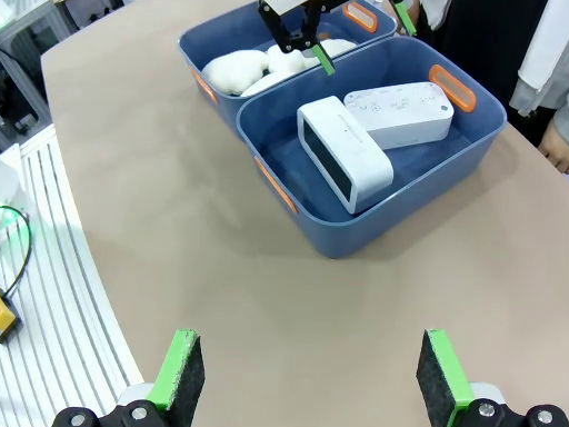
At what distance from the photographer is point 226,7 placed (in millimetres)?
746

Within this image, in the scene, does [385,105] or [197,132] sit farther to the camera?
[197,132]

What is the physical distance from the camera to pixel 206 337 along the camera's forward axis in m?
0.419

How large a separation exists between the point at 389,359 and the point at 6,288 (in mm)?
706

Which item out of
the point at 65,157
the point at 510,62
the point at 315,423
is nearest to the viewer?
the point at 315,423

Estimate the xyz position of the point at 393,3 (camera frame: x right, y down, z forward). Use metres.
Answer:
(0.107, -0.210, 0.356)

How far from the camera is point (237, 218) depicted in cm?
48.9

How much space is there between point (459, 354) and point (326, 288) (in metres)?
0.162

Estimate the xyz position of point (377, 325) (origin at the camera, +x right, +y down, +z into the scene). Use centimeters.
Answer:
(9.7, 11.7, 40.5)

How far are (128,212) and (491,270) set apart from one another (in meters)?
0.461

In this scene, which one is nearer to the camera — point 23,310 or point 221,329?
point 221,329

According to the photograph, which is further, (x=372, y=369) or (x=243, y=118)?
(x=243, y=118)

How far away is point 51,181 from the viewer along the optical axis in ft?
2.512

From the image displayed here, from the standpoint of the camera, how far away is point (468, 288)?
1.352ft

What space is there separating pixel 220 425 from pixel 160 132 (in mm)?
415

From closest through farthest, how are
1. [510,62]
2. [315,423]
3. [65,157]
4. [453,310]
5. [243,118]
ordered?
1. [315,423]
2. [453,310]
3. [243,118]
4. [510,62]
5. [65,157]

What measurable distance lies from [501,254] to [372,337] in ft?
0.611

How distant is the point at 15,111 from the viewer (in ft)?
5.843

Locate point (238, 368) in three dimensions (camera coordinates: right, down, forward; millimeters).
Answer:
(-49, 161, 398)

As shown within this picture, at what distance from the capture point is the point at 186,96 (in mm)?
615

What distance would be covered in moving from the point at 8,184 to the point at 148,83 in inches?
15.68

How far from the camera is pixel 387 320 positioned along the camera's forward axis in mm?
406

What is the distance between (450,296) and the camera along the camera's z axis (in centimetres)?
41.1
